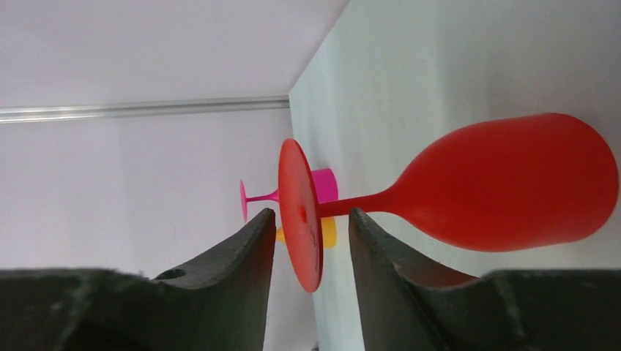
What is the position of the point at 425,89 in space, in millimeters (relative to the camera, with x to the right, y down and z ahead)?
(109, -85, 304)

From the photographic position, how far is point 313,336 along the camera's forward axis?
922 mm

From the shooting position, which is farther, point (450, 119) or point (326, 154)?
point (326, 154)

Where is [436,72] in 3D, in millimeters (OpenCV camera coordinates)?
(113, -95, 286)

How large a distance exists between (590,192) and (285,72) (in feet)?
2.045

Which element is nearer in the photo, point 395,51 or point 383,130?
point 395,51

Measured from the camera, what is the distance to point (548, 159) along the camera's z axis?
155mm

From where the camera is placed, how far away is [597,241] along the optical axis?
175 millimetres

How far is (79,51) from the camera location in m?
0.498

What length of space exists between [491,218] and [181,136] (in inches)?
32.60

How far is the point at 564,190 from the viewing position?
15.4 cm

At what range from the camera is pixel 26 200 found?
0.741 m

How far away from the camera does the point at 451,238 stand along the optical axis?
0.162 meters

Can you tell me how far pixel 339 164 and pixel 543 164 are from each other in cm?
39.7

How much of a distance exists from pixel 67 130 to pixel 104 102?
0.121 meters

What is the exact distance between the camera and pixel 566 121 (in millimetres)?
175

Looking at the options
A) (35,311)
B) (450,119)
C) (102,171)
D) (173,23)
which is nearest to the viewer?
(35,311)
